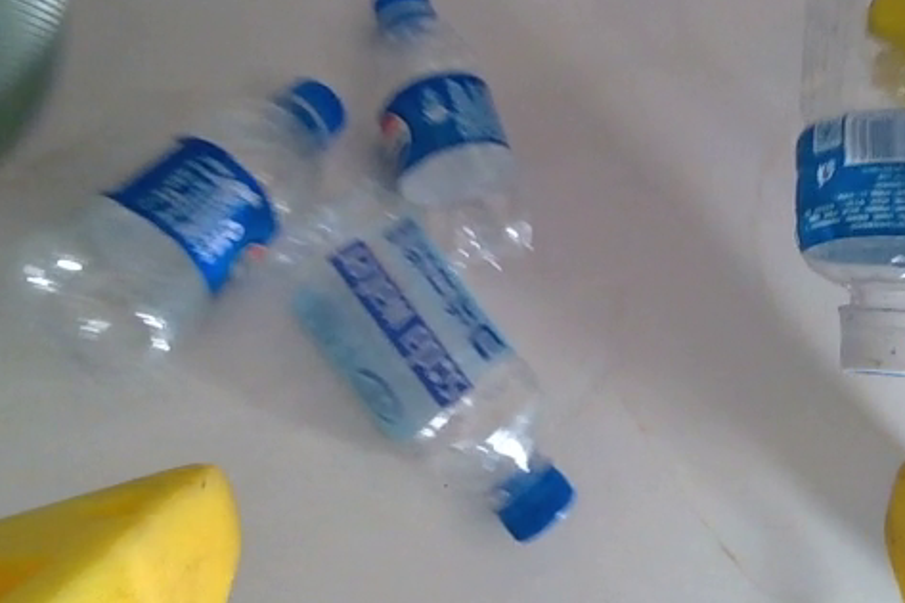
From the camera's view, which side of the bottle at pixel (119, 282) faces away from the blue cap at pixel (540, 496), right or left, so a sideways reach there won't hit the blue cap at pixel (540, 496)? left
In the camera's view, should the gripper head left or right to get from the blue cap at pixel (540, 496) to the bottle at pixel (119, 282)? left
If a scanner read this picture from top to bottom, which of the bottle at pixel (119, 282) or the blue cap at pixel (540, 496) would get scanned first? the bottle
